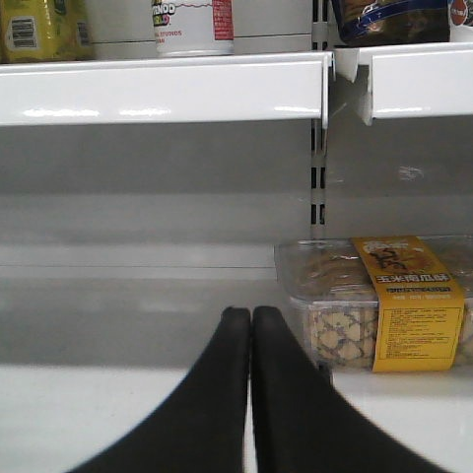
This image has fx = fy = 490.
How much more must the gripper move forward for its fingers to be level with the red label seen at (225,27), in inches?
9.4in.
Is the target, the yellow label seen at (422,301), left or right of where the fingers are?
Right.
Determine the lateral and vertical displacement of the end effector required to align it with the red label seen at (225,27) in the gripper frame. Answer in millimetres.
13mm to the left; 74mm up.
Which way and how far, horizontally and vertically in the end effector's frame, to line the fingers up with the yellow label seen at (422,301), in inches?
6.0in to the right; 5.8in down.
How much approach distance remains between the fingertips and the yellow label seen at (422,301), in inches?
10.5in.
